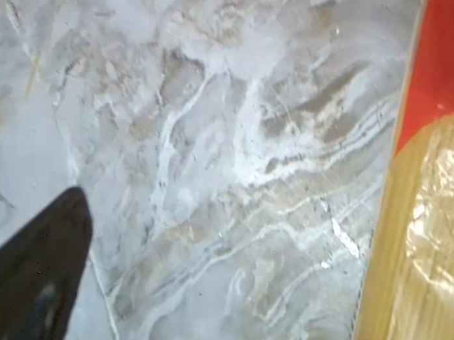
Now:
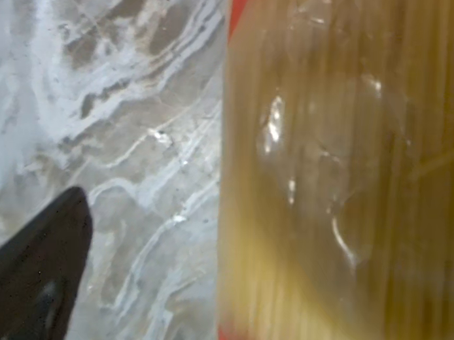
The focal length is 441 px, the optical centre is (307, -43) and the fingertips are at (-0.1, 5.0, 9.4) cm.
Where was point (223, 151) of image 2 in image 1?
[379, 227]
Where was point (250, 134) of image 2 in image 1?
[403, 222]
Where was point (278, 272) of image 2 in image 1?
[410, 320]
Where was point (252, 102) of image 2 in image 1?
[407, 201]
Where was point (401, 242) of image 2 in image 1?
out of view
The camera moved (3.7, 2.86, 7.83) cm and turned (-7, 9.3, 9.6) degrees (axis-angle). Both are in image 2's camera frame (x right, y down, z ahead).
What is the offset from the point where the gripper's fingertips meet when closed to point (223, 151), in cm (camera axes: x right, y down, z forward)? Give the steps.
In image 1: (379, 227)
Lens distortion: small
Without the rotation = (379, 227) rotated by (7, -9.3, -9.6) degrees = (341, 145)
Parallax in x = 341 - 223 = 118 px
Pixels from centre = 341 - 307 = 34 px
Depth = (focal length * move right - pixels from centre * move ahead) / parallax = (441 * 3.7 - 34 * 7.83) / 118 = (1631.7 - 266.22) / 118 = 1365.48 / 118 = 11.6 cm
Right of the camera: about -2.2 cm
Down from the camera: about 4.7 cm
Offset = (right, down, depth) - fingertips = (-2.2, 4.7, 11.6) - (-0.1, 5.0, 9.4) = (-2.1, -0.3, 2.2) cm
Would the fingertips close on that exact spot? no
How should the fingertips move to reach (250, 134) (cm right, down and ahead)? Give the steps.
In image 1: (403, 222)
Lens distortion: small
Without the rotation = (403, 222) rotated by (7, -9.3, -9.6) degrees = (361, 136)
Parallax in x = 361 - 250 = 111 px
Pixels from centre = 361 - 307 = 54 px
Depth = (focal length * move right - pixels from centre * move ahead) / parallax = (441 * 3.7 - 54 * 7.83) / 111 = (1631.7 - 422.82) / 111 = 1208.88 / 111 = 10.9 cm
Right of the camera: about -1.4 cm
Down from the camera: about 4.1 cm
Offset = (right, down, depth) - fingertips = (-1.4, 4.1, 10.9) - (-0.1, 5.0, 9.4) = (-1.3, -0.9, 1.5) cm
Would the fingertips close on that exact spot? no
